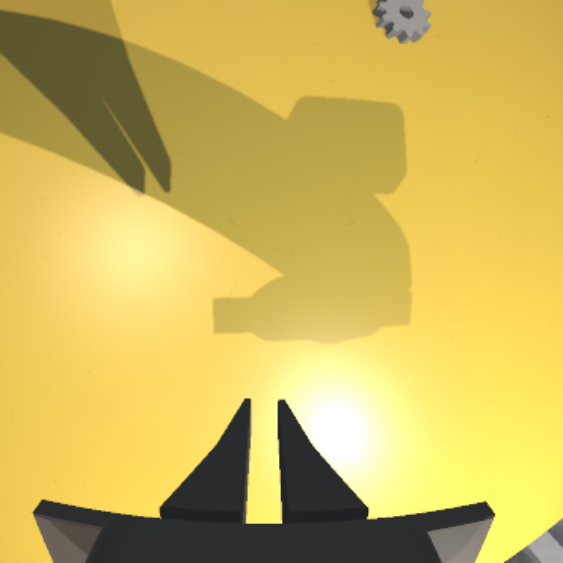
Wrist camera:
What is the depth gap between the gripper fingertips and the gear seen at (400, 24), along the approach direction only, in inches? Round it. about 3 in
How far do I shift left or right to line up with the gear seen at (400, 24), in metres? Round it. right 0.07 m
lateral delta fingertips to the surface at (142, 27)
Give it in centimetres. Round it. left 6 cm
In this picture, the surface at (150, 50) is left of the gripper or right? left
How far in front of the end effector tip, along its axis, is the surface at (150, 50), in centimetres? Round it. about 7 cm
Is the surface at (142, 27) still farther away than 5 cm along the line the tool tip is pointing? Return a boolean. true
